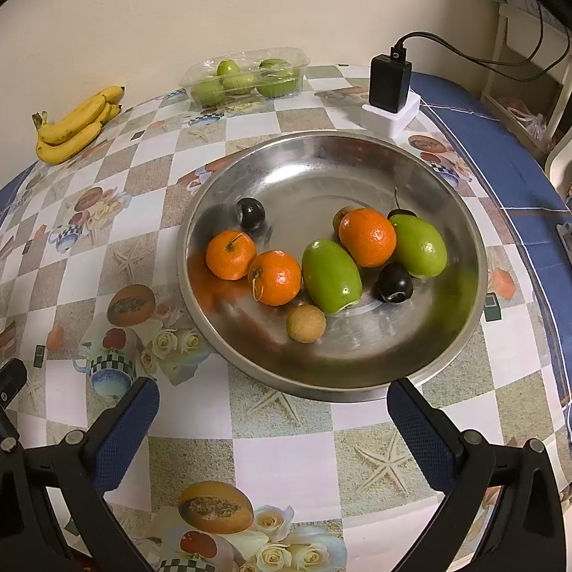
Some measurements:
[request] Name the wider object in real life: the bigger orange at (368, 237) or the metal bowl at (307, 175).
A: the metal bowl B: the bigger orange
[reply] A
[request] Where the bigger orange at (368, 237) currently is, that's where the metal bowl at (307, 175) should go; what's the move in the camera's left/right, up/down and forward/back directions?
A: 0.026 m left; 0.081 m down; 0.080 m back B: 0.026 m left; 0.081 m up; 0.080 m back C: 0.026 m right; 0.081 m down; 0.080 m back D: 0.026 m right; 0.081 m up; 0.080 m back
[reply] C
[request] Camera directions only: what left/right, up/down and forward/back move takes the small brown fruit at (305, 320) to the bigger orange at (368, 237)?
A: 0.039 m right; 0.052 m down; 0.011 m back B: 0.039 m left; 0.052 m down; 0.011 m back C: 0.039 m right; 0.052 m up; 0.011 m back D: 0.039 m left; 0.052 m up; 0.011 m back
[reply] C
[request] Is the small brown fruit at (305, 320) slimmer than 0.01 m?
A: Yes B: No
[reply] B
